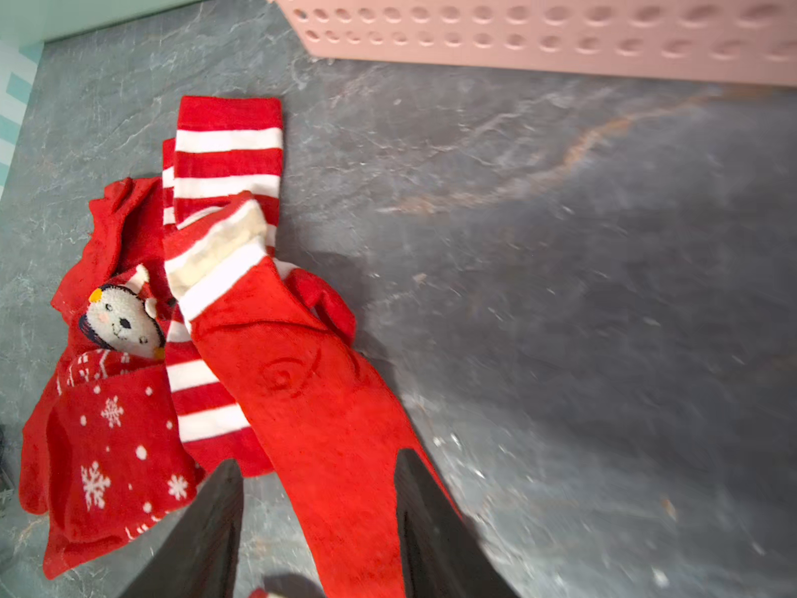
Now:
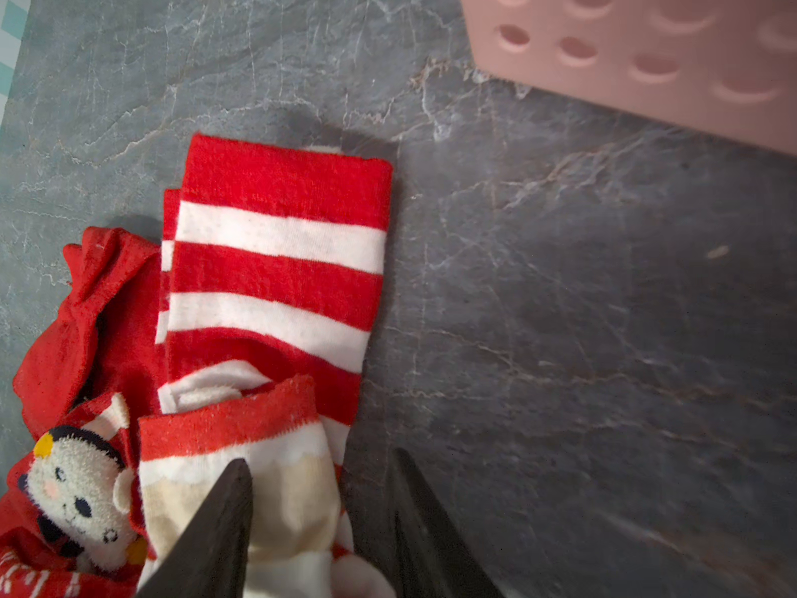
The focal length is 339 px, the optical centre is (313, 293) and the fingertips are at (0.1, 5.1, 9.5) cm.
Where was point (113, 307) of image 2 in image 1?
[129, 224]
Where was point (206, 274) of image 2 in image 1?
[193, 168]
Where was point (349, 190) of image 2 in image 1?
[262, 113]
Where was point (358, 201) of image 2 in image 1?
[267, 118]
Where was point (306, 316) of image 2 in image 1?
[247, 177]
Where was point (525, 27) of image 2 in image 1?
[314, 30]
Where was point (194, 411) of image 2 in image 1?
[194, 222]
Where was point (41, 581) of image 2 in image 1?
[105, 352]
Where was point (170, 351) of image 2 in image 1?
[176, 212]
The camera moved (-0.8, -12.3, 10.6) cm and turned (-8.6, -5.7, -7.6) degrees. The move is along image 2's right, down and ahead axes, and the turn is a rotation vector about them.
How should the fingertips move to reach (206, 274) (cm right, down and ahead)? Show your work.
In image 1: (193, 168)
Lens distortion: small, but non-square pixels can throw off triangulation
Depth ≈ 13.0 cm
Right of the camera = (x - centre x) × depth / focal length = (206 - 313) × 13.0 / 339 = -4.1 cm
Down from the camera = (y - centre y) × depth / focal length = (274 - 293) × 13.0 / 339 = -0.7 cm
Offset = (right, down, depth) - fingertips = (-4.1, -0.7, 13.0) - (0.1, 5.1, 9.5) = (-4.2, -5.8, 3.5) cm
Would the fingertips close on that exact spot? no
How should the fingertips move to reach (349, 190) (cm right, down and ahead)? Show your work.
In image 1: (262, 113)
Lens distortion: small, but non-square pixels can throw off triangulation
Depth ≈ 11.7 cm
Right of the camera ≈ 1.3 cm
Down from the camera ≈ -3.3 cm
Offset = (right, down, depth) - fingertips = (1.3, -3.3, 11.7) - (0.1, 5.1, 9.5) = (1.2, -8.4, 2.2) cm
Would the fingertips close on that exact spot? no
